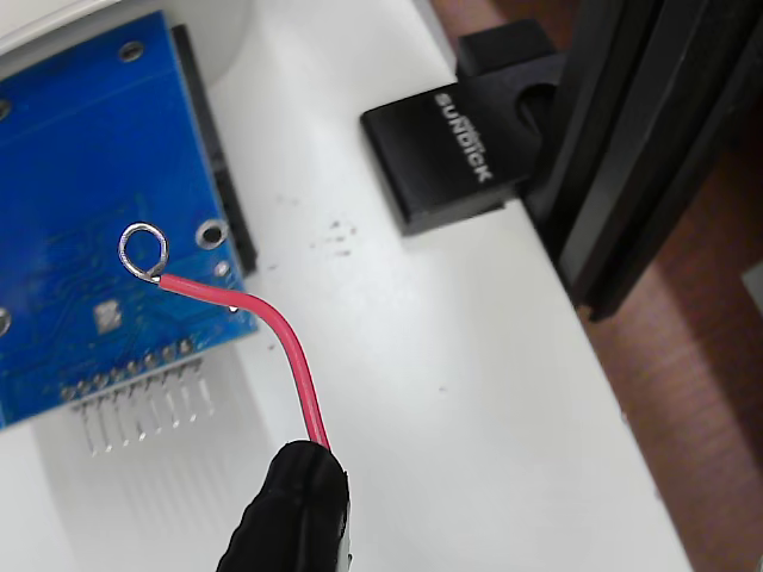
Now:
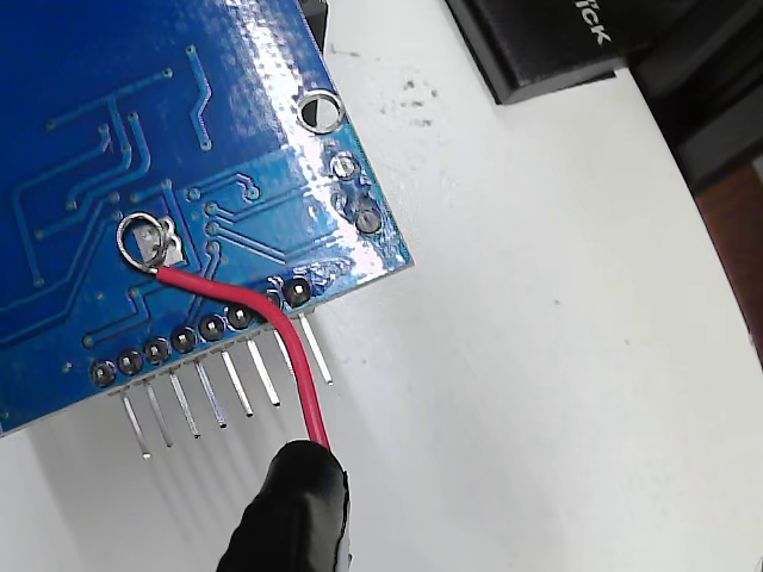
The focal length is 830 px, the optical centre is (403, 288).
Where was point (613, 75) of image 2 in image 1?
[503, 207]
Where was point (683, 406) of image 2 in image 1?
[557, 473]
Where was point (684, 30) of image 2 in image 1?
[544, 160]
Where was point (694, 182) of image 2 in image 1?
[570, 286]
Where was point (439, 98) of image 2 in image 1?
[357, 234]
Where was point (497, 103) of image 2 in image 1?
[403, 236]
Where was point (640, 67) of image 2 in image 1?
[527, 199]
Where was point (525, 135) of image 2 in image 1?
[424, 260]
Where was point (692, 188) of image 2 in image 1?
[568, 290]
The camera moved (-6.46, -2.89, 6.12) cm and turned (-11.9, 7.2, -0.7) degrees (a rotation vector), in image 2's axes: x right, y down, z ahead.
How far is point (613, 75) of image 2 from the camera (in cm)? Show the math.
Same point in image 1: (503, 207)
Lens distortion: too large to triangulate
Depth by eye ≈ 24.0 cm
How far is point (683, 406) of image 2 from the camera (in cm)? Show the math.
Same point in image 1: (557, 473)
Lens distortion: too large to triangulate
Depth by eye ≈ 22.6 cm
